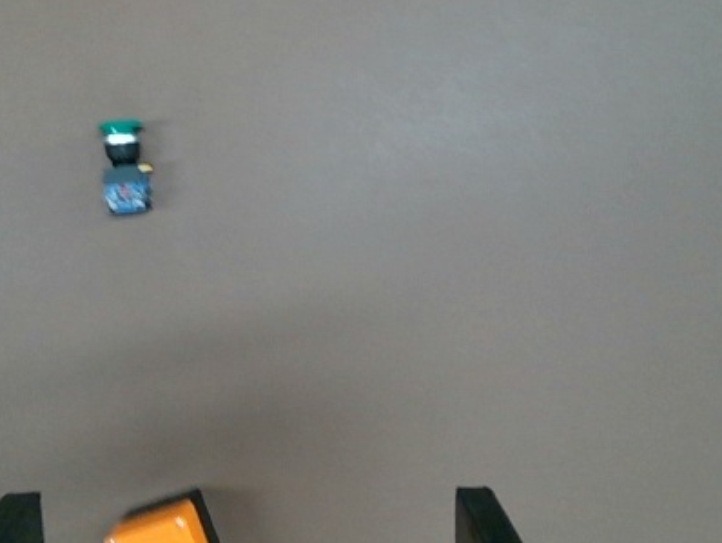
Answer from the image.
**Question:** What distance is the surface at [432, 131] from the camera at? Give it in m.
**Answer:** The depth is 0.604 m.

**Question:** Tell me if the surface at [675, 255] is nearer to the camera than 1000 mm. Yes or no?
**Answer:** Yes

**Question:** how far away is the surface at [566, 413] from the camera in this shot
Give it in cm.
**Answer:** About 63.2 cm.

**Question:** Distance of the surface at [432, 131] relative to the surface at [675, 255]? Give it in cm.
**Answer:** That's roughly 23.1 cm.

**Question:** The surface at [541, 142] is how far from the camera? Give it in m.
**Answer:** The surface at [541, 142] sits about 0.607 m away.

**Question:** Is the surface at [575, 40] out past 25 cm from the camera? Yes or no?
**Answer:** Yes

